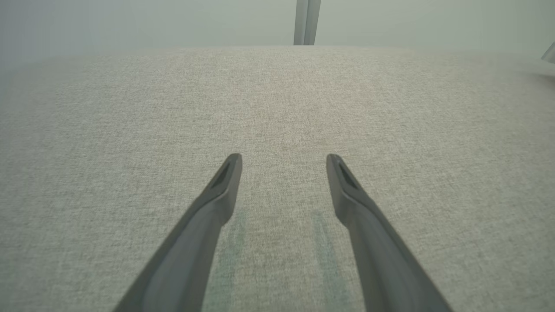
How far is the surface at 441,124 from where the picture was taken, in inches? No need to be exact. 8 in.
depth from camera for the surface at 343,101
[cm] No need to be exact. 21 cm.
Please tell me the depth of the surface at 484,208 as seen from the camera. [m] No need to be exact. 0.14 m.
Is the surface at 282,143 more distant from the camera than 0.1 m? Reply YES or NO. YES.
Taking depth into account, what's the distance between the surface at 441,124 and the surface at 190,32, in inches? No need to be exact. 25 in.
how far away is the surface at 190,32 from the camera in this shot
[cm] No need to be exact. 58 cm.
